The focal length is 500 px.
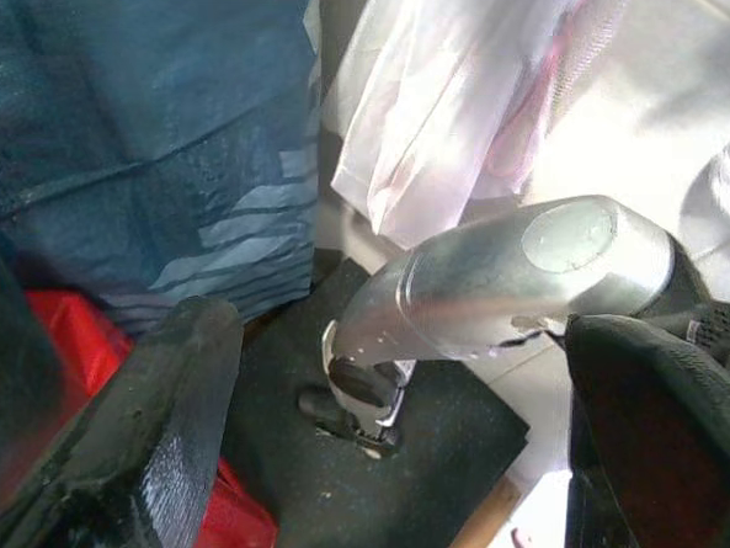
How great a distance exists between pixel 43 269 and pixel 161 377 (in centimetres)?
41.0

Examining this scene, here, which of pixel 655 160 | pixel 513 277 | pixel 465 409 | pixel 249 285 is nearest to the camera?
pixel 513 277

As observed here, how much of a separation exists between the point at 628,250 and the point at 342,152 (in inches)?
19.63

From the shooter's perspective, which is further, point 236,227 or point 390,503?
point 390,503

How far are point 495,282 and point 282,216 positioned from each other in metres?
0.399

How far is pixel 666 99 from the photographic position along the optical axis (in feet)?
1.388

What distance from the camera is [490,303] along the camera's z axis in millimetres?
301

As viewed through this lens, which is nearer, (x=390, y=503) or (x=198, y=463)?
(x=198, y=463)

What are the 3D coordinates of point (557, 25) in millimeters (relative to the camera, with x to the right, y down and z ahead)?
(150, -194, 394)

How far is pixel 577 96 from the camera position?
0.470 meters

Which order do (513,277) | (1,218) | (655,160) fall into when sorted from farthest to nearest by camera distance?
(655,160) > (1,218) > (513,277)

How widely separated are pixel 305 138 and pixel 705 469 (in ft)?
1.864

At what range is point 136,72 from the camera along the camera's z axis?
36.0 centimetres

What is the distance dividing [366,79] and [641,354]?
24.41 inches

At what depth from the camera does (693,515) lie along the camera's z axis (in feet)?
0.225

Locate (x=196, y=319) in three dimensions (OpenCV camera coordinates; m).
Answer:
(-0.028, 0.008, 0.084)

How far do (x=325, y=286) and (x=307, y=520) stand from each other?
419 mm

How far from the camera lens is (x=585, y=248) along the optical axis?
25.8 centimetres

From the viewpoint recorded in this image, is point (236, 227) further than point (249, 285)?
No

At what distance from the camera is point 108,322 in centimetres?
49.2

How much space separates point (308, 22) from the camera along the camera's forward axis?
0.491 metres

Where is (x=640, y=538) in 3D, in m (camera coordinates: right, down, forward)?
(0.043, 0.042, 0.080)

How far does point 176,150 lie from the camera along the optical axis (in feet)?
1.419
